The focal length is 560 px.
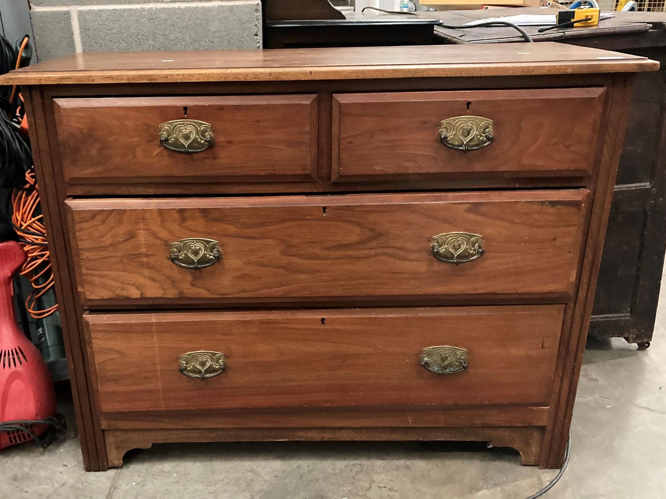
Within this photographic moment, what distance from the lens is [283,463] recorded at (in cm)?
120

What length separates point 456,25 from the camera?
5.21ft

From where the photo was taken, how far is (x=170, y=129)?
91 centimetres

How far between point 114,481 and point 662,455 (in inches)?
46.3

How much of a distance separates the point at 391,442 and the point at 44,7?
49.2 inches

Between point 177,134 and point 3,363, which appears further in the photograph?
point 3,363

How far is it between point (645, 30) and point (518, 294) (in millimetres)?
691

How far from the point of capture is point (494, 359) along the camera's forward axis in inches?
42.7

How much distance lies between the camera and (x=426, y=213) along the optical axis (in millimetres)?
975

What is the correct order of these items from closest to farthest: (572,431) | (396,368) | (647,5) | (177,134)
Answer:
1. (177,134)
2. (396,368)
3. (572,431)
4. (647,5)

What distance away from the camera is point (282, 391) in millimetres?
1104

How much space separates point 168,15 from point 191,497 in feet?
3.44

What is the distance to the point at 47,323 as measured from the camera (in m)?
1.37

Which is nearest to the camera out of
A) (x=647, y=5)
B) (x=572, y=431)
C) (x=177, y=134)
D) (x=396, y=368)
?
(x=177, y=134)

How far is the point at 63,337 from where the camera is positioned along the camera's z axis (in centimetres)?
129

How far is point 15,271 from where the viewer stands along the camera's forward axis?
44.9 inches

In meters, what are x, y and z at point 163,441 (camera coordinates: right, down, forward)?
(-0.35, 0.40, 1.16)

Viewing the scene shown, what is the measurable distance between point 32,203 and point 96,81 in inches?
20.0

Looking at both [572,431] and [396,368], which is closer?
[396,368]

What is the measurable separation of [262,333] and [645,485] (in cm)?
85

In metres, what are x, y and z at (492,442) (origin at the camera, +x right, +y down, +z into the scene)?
(0.33, 0.41, 1.18)

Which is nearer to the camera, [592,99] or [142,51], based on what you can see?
[592,99]

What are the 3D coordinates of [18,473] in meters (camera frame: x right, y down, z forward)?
(-0.65, 0.47, 1.17)
